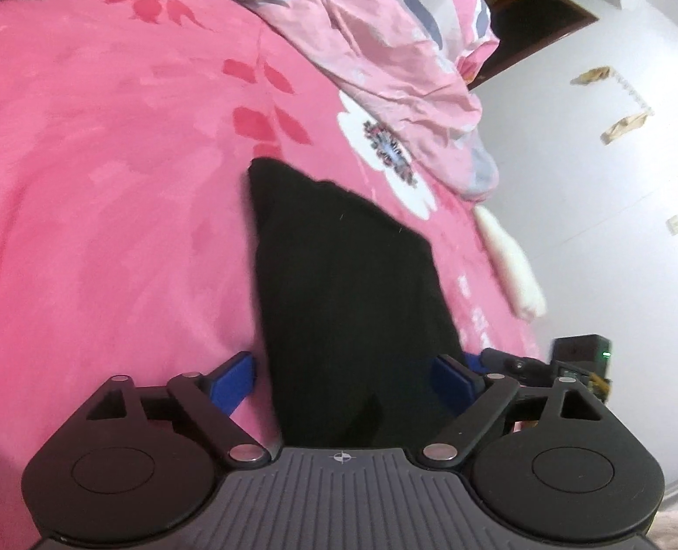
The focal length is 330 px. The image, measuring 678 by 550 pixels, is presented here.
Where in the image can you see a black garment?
[342,292]

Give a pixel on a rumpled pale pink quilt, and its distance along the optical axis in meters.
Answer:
[398,60], 0.539 meters

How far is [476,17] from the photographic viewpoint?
65.5 cm

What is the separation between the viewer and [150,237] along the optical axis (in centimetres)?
13.1

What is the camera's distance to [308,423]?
144 mm

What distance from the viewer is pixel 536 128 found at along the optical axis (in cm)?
154.6

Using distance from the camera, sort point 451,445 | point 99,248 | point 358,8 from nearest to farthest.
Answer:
point 451,445 < point 99,248 < point 358,8

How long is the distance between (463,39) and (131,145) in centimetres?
88.9

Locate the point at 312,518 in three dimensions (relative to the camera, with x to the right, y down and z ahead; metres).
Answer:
(-0.005, 0.042, 0.045)

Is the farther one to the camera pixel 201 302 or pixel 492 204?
pixel 492 204

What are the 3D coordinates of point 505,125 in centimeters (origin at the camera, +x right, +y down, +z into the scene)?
(102.4, -93.2, 168.7)

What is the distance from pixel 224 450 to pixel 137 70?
0.237 metres

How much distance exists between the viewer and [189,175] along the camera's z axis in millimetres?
165

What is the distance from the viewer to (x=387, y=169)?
0.445 m

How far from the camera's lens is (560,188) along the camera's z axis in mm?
1429

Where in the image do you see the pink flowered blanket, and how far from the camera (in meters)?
[115, 204], 0.122 meters

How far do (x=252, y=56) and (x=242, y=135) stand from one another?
0.169 metres

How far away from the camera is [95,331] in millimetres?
95

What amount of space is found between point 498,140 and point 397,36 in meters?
1.524

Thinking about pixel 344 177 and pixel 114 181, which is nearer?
pixel 114 181
